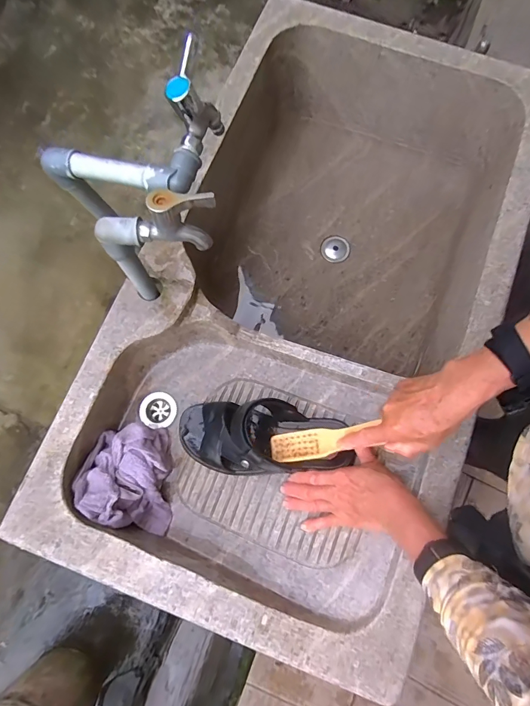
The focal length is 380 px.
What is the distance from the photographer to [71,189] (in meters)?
0.481

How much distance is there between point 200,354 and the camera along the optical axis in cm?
64.4

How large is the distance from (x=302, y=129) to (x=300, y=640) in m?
0.965

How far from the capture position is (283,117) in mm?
850

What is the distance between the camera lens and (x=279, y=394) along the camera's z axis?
1.992 ft

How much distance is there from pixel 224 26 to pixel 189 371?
232.9 centimetres

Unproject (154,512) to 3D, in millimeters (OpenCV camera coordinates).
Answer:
(-164, 241, 582)

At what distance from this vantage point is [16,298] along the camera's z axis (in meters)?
1.709

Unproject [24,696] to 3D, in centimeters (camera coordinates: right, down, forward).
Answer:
(-71.7, 103.4, 118.0)

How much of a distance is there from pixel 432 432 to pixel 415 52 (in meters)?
0.680

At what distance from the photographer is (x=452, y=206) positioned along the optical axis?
0.874 meters

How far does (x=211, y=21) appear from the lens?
2.112 meters

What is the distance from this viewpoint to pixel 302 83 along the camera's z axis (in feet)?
2.646

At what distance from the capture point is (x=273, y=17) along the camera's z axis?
2.306 ft

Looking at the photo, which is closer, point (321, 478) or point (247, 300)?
point (321, 478)

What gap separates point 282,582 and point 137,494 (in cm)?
23.8

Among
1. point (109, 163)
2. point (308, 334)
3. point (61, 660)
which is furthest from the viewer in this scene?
point (61, 660)

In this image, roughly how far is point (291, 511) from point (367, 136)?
808 mm

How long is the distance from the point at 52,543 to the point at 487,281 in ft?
2.332

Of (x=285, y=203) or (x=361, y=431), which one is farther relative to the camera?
(x=285, y=203)

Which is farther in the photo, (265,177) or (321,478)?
(265,177)

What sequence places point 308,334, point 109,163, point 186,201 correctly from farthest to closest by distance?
point 308,334 > point 109,163 > point 186,201

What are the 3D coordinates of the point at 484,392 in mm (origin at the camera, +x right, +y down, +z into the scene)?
(223, 40, 373)
